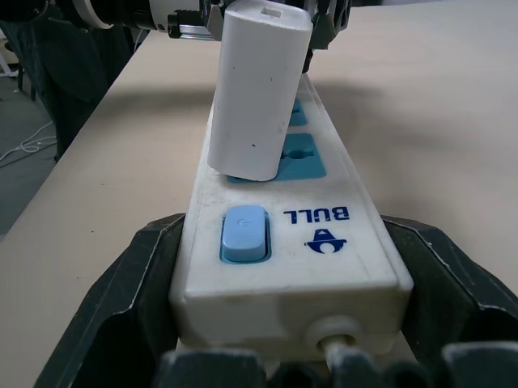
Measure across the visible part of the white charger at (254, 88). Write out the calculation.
Physical size ≈ 2.0 cm
Endpoints: (217, 82), (296, 95)
Size in pixels = √((296 − 217)² + (95 − 82)²) = 80 px
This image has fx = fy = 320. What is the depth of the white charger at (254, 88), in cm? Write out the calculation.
Depth = focal length × physical size ÷ size in pixels = 320 × 2.0 ÷ 80 = 8.0 cm
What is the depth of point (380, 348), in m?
0.07
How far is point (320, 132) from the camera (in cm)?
12.2
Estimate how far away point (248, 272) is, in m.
0.07
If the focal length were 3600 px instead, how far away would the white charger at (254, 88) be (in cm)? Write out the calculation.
Depth = focal length × physical size ÷ size in pixels = 3600 × 2.0 ÷ 80 = 90.0 cm
